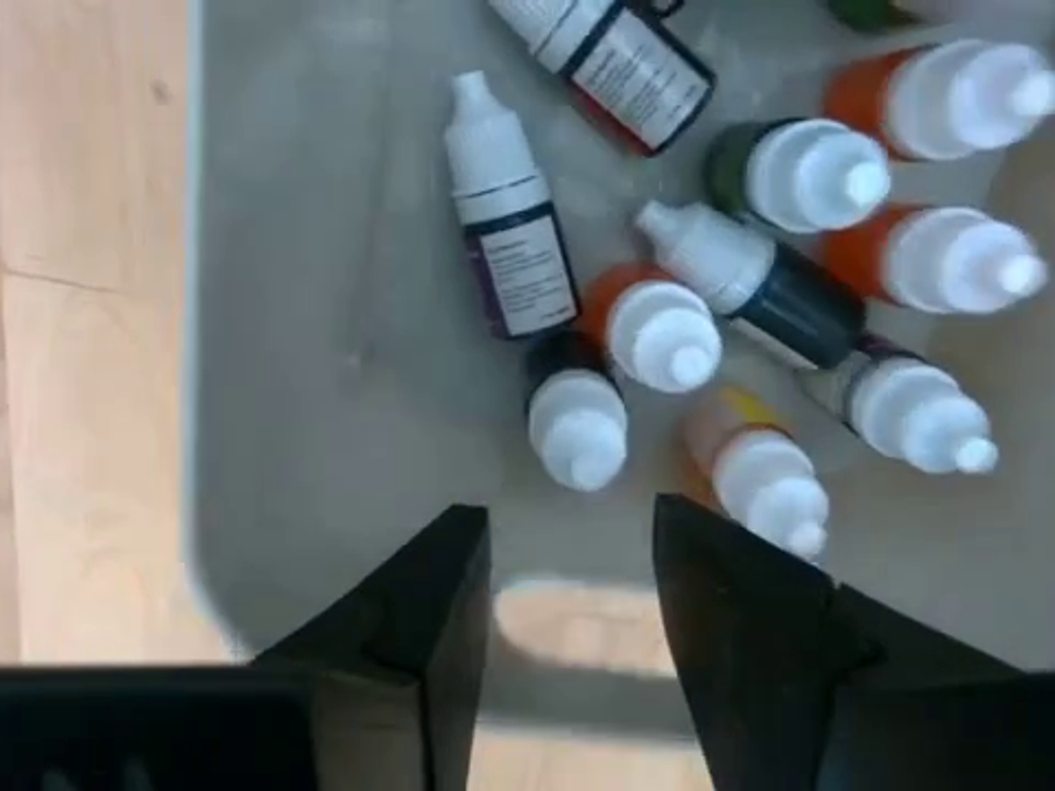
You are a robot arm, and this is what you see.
How wide is the small bottle at x=513, y=238 from the gripper's point of view? Give it in millimeters. A rough figure will do. 17 millimeters
How wide is the white-capped bottle at x=889, y=394 from the gripper's point of view? Give it in millimeters. A rough figure will do. 17 millimeters
